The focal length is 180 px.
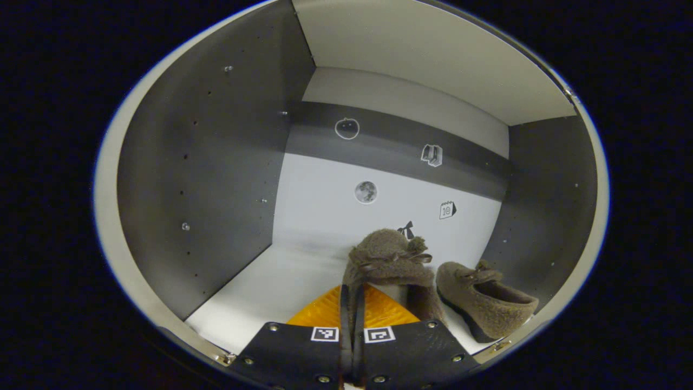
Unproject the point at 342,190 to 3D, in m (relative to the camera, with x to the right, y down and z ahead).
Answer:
(-0.006, -0.018, 0.319)

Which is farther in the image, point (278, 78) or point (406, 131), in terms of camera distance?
point (406, 131)

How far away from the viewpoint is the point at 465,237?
331 mm

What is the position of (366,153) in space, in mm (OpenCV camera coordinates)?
(37, -95, 306)

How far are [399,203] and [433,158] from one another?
0.12 metres

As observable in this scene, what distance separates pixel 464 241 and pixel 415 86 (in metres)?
0.42

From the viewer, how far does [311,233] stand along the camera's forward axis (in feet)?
1.10

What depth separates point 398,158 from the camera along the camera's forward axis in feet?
1.01

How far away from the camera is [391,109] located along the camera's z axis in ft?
0.95

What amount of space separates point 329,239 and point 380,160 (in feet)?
0.66

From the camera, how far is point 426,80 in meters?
0.27

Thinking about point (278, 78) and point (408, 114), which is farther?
point (408, 114)

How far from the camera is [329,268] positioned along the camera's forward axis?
31.9 cm

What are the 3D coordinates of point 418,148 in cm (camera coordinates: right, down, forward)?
(14.1, -11.1, 30.2)

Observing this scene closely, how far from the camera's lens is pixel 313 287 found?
248mm

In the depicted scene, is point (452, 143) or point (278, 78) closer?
point (278, 78)

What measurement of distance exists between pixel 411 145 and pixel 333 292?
0.30 meters

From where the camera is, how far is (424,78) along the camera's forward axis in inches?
10.33

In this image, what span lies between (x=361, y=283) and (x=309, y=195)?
8.97 inches

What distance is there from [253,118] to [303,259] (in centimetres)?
30.7

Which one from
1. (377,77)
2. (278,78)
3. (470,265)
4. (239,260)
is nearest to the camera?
(278,78)

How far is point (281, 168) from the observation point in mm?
314

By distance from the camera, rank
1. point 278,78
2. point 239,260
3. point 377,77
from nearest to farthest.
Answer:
point 278,78 < point 239,260 < point 377,77
